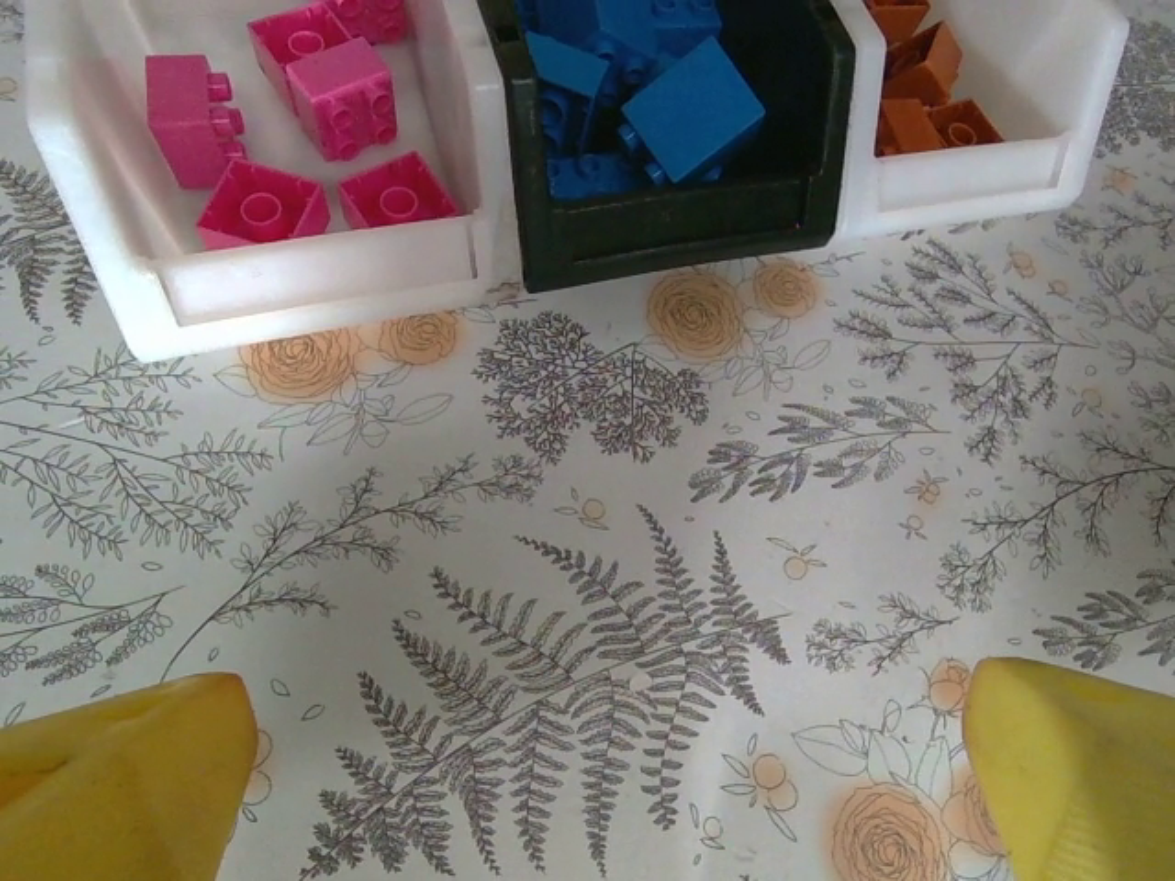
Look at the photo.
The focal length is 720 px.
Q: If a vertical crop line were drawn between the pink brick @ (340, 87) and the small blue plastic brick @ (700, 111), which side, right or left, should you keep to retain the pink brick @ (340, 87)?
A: left
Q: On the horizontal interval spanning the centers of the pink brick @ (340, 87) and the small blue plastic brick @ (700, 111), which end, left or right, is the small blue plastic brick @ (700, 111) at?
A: right
